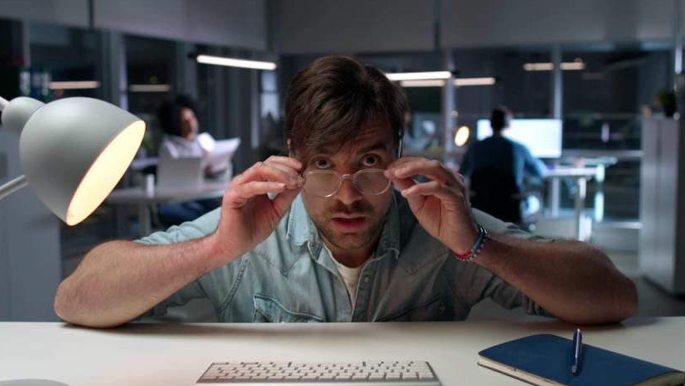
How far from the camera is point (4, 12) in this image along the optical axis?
187 inches

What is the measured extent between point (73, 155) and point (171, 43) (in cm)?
648

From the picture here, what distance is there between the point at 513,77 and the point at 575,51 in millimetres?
719

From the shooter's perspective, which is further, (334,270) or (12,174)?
(12,174)

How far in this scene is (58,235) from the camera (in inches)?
166

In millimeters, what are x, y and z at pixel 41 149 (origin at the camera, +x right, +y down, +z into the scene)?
(-417, -60, 1004)

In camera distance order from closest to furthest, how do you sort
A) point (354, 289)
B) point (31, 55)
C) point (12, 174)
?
point (354, 289) → point (12, 174) → point (31, 55)

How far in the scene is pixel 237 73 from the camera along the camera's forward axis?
811 centimetres

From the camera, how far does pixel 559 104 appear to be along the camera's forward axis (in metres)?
7.67

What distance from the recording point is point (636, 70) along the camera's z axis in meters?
8.04

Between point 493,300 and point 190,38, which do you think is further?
point 190,38

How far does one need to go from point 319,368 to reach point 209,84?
6.92 meters

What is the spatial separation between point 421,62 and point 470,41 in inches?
30.4

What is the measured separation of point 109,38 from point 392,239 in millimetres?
5293

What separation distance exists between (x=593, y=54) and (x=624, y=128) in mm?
907

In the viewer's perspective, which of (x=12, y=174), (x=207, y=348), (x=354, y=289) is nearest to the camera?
(x=207, y=348)

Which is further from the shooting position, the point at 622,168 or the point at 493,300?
the point at 622,168

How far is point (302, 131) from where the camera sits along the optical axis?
1.71 m

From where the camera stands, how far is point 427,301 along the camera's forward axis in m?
1.77

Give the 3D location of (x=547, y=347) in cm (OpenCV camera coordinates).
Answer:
(39, 30, 138)

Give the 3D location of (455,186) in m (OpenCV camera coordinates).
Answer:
(0.24, -0.01, 1.51)

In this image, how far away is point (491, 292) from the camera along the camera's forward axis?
1772 mm

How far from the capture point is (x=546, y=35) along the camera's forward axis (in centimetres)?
744
